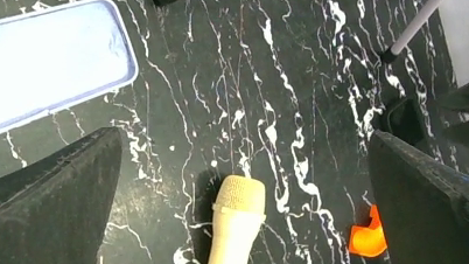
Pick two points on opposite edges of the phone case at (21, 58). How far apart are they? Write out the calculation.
True span ≈ 7.5 cm
Edge pixels: (7, 19), (42, 115)
Span in the image = √((42 - 7)² + (115 - 19)²) = 102 px
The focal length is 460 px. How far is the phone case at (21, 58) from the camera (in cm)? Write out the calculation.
Distance = focal length · true span / span in the image = 460 · 7.5 / 102 = 33.8 cm
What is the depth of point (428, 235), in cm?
10.1
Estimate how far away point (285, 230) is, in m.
0.492
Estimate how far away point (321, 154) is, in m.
0.539
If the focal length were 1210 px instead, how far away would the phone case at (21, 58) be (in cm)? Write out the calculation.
Distance = focal length · true span / span in the image = 1210 · 7.5 / 102 = 89.0 cm
